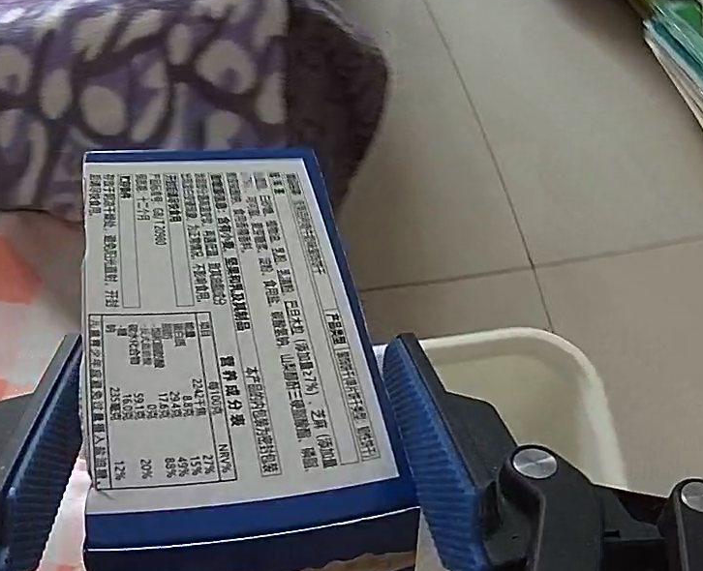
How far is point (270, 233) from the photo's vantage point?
0.12 metres

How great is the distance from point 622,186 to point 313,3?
0.48 m

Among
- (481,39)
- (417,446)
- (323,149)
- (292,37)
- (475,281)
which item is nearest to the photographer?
(417,446)

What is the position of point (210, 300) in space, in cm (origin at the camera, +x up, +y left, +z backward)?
(-0.3, 2.6, -11.1)

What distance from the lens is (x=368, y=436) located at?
4.16 inches

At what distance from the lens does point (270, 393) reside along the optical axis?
0.345 feet

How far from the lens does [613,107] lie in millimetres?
769

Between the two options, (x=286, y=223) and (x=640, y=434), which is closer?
(x=286, y=223)

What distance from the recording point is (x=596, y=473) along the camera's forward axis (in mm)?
272

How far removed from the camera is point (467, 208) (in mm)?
690

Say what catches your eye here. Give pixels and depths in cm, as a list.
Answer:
- white bin (582,411): 29.1 cm
- blue box (243,363): 10.6 cm

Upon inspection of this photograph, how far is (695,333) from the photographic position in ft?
1.91

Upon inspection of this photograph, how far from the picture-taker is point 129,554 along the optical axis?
0.08 meters

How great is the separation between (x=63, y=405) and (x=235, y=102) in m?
0.31

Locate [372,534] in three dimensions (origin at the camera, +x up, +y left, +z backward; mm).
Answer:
(-43, -5, -96)

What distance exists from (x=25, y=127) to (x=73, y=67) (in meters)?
0.06

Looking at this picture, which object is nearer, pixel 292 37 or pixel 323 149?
pixel 292 37

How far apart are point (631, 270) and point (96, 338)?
2.115ft
